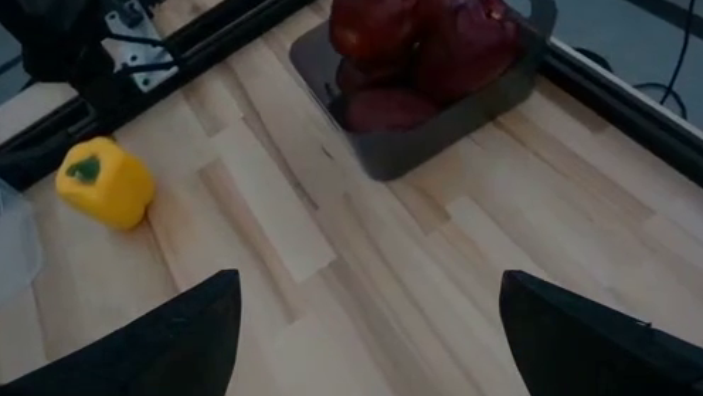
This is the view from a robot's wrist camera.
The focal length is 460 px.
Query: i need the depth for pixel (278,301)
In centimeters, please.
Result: It's about 38 cm away.
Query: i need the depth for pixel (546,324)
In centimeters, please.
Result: It's about 9 cm away.
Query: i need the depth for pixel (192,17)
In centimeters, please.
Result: It's about 61 cm away.
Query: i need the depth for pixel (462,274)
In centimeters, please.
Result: It's about 36 cm away.
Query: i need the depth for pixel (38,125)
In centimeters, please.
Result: It's about 55 cm away.
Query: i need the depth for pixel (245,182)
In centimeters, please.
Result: It's about 45 cm away.
